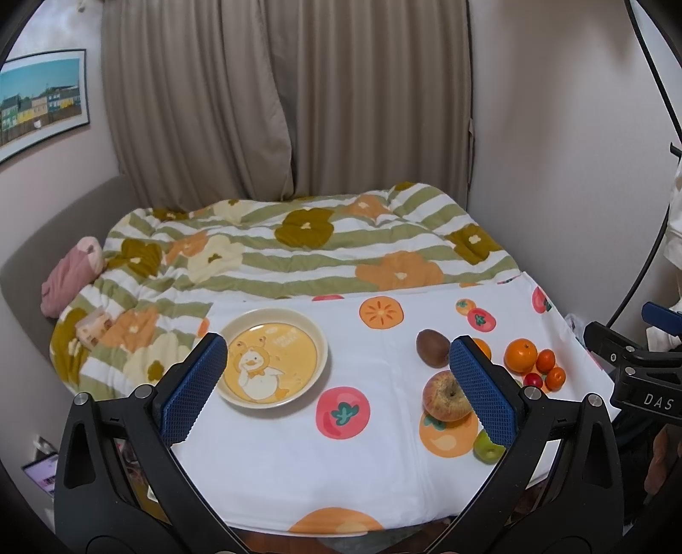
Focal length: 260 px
(1) Estimate how far from the lens the point at (365,183) is. Report lengths in inches.
Solution: The point at (365,183) sits 56.3 inches from the camera.
(2) Could you tell me how far apart the point at (119,212) and the point at (225,155) really are? Report lengths in inches.
Solution: Between the point at (119,212) and the point at (225,155), the distance is 27.8 inches.
(3) Camera distance of the point at (225,155)? Report lengths in inches.
Solution: The point at (225,155) lies at roughly 48.4 inches from the camera.
